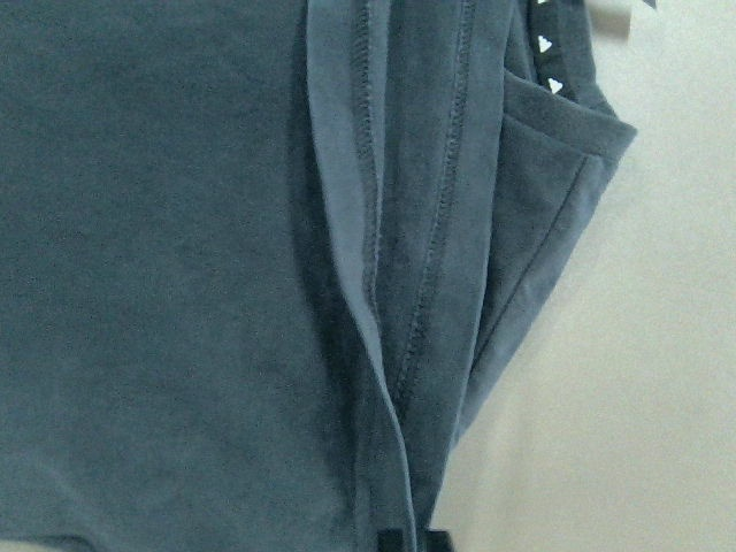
Q1. camera distance: the spot at <115, 263> less than the spot at <622, 197>?
A1. yes

Q2. From where this photo was taken, how far away is the spot at <683, 331>?
A2. 0.210 m

Q3. Determine whether the spot at <699, 79> is positioned at a distance of less than 0.15 m from the camera.
A3. no

Q4. Find the distance between the spot at <357, 384> and the camera.
A4. 0.174 m

Q5. Checking: how far is the spot at <357, 384> from the spot at <294, 92>?
A5. 0.105 m

